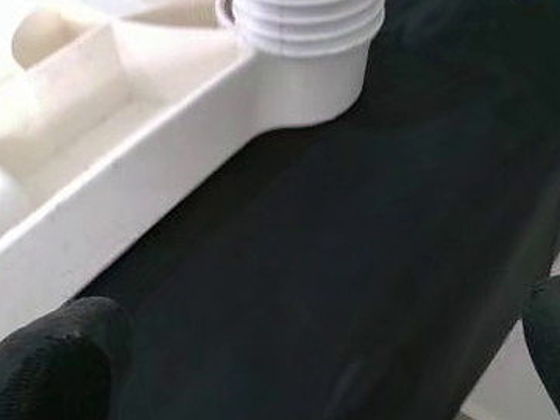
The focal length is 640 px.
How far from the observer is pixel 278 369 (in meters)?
0.213

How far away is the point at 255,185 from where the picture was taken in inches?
10.36

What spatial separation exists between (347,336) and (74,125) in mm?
144

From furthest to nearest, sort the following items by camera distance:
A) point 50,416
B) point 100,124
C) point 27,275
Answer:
point 100,124 → point 27,275 → point 50,416

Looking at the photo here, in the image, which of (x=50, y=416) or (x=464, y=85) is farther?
(x=464, y=85)

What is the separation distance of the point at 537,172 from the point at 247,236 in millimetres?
130

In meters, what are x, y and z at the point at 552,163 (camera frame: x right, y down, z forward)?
(0.120, -0.020, 0.280)

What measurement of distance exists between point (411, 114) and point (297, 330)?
0.403 feet

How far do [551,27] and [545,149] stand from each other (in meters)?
0.095

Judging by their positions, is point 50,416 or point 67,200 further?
point 67,200

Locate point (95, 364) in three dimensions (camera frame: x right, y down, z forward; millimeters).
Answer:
(-24, 21, 84)

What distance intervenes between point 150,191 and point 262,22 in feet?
0.244

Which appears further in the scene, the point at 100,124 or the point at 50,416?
the point at 100,124

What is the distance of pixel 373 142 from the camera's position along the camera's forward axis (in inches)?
11.06

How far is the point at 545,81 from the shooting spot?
31.1 cm

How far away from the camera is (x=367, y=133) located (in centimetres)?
28.4

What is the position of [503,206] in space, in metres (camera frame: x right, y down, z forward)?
(0.092, -0.001, 0.262)

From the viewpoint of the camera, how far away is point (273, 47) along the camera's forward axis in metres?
0.245

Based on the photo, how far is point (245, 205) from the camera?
0.839ft

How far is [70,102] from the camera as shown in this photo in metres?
0.266

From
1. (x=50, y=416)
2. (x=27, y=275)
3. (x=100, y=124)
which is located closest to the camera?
(x=50, y=416)

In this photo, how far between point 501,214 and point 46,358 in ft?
0.715

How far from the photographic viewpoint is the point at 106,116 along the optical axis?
11.17 inches
